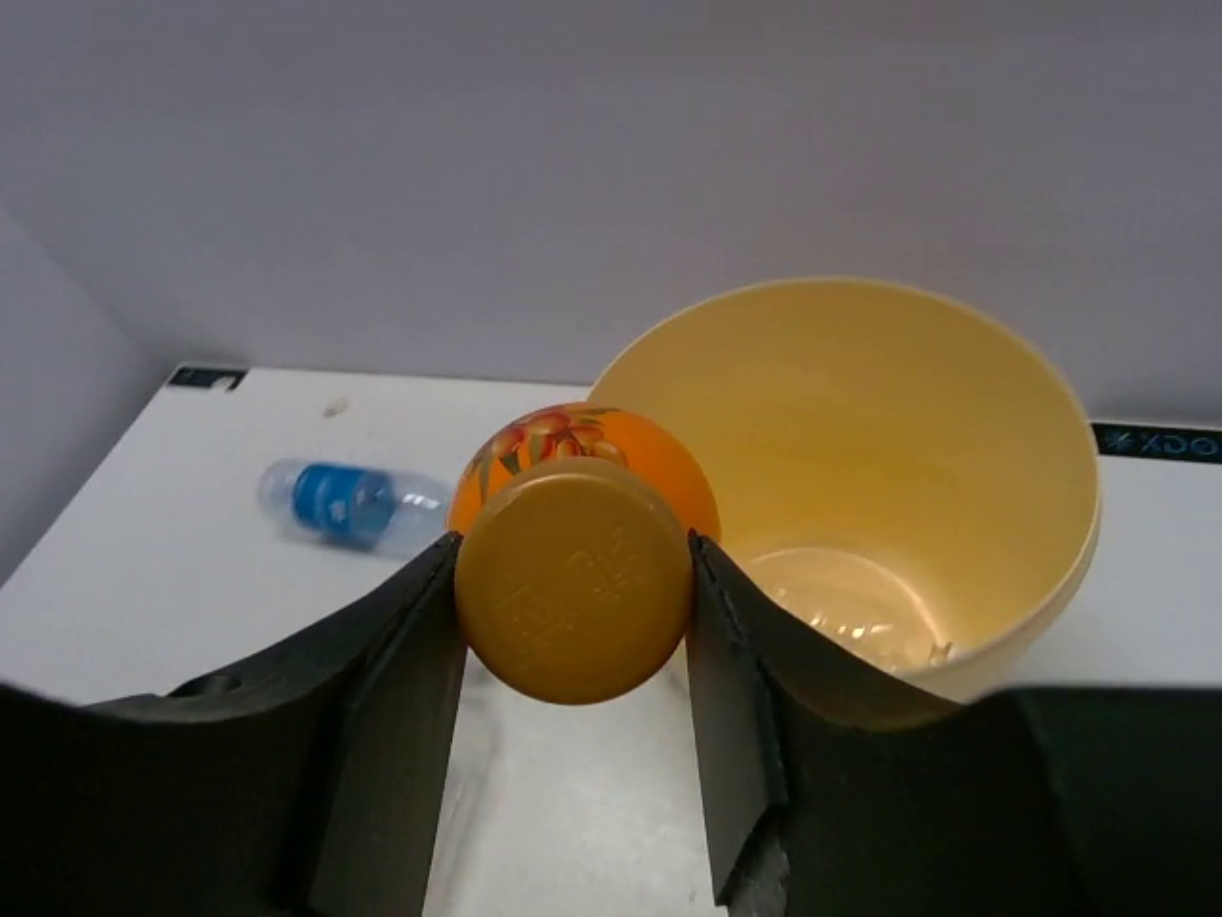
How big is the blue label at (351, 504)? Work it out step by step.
True span ~ 8.9 cm
Endpoints: (292, 498), (395, 510)
Apparent span = sqrt((395 - 292)**2 + (510 - 498)**2) = 104 px
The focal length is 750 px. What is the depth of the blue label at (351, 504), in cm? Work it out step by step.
Distance = focal length * true span / apparent span = 750 * 8.9 / 104 = 64.2 cm
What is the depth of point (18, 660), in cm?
69.0
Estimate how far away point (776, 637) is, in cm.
9.3
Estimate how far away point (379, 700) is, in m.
0.088
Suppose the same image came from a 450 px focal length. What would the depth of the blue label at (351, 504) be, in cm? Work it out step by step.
Distance = focal length * true span / apparent span = 450 * 8.9 / 104 = 38.5 cm
